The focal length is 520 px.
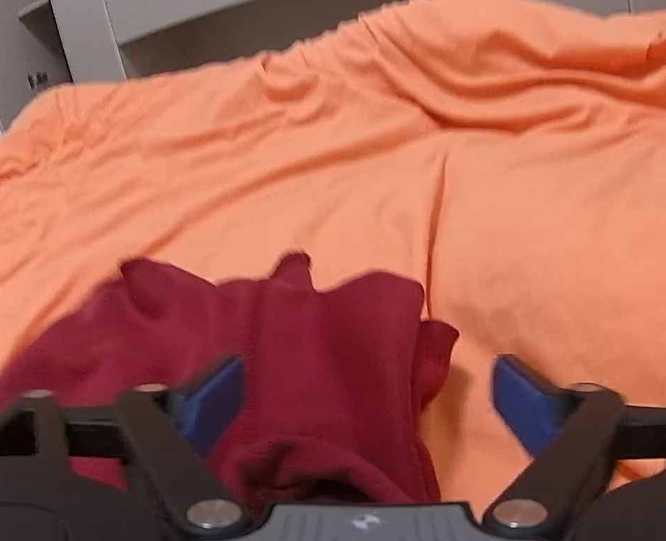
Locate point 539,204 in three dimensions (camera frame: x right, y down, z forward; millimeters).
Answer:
(149, -47, 355)

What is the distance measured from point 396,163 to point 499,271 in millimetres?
294

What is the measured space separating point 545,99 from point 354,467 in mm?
550

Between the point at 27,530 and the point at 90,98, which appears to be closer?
the point at 27,530

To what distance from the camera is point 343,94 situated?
74.9 cm

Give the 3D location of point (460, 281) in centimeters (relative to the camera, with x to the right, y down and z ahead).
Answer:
(8.1, 0.7, 32.7)

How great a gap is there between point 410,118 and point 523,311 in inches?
18.24

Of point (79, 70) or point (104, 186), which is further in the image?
point (79, 70)

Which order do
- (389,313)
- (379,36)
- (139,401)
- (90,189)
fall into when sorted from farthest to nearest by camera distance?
(90,189)
(379,36)
(389,313)
(139,401)

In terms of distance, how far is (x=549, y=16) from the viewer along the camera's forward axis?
0.61 meters

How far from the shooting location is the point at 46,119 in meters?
1.18

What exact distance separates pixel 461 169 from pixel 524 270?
21.0 cm

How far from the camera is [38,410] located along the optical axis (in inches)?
3.21

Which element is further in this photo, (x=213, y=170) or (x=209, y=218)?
(x=213, y=170)

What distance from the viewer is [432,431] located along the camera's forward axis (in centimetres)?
25.0

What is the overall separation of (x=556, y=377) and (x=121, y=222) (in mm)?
559

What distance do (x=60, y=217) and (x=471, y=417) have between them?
0.73m

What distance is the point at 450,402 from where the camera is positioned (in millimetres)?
261

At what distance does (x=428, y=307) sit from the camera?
1.089 feet

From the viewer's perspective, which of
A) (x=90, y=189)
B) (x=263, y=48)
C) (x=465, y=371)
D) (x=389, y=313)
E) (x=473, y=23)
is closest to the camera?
(x=389, y=313)

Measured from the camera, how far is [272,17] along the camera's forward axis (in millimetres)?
1763

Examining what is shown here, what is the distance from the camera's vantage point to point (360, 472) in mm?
156

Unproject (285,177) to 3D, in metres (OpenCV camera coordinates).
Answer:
(-0.058, -0.112, 0.619)
